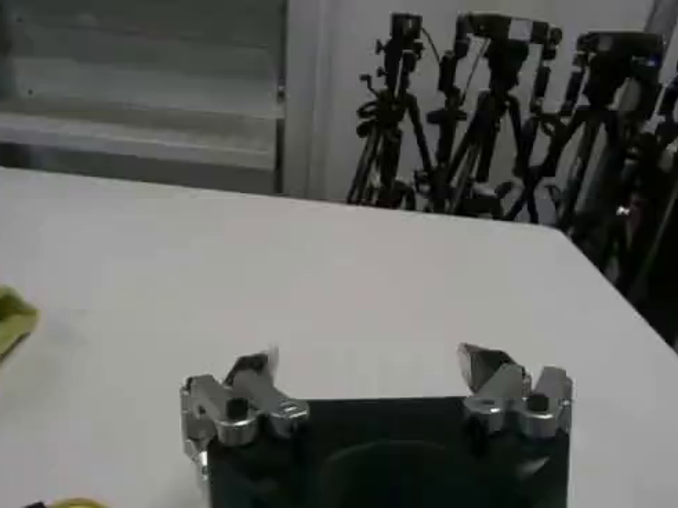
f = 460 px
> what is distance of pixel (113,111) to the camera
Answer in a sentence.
The z-distance from the camera to pixel (113,111) is 133.1 cm.
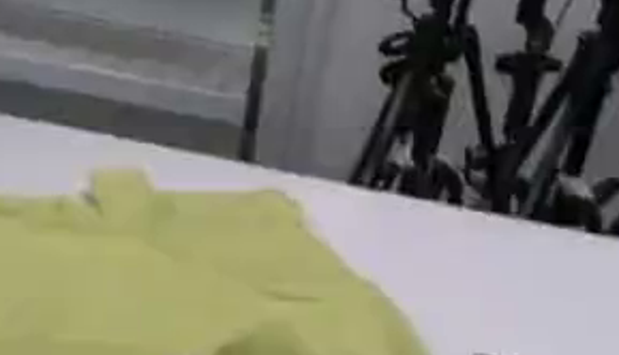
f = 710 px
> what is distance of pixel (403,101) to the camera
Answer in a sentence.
The z-distance from the camera to pixel (403,101) is 109.9 cm.
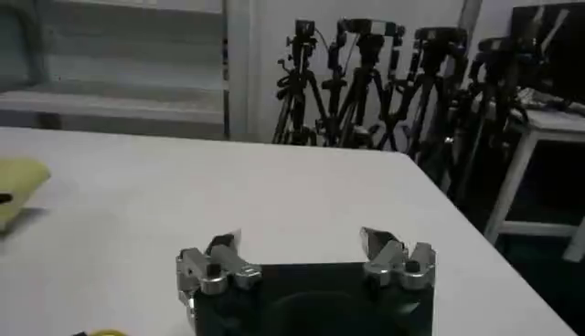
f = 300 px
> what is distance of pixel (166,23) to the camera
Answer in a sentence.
The z-distance from the camera to pixel (166,23) is 130.9 cm.
